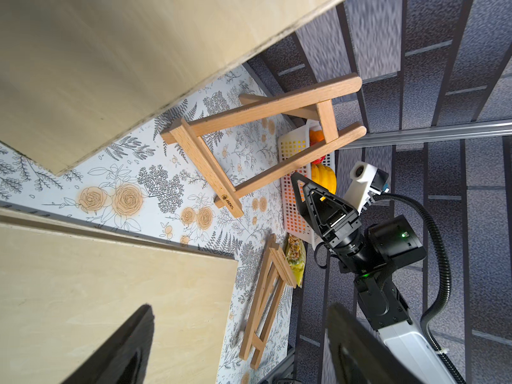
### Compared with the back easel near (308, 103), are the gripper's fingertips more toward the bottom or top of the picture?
The gripper's fingertips are nearer the bottom of the picture than the back easel near (308, 103).

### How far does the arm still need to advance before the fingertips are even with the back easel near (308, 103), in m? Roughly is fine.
Something like 0.23 m.

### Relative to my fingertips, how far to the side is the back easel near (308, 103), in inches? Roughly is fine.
Maybe 4 in right.

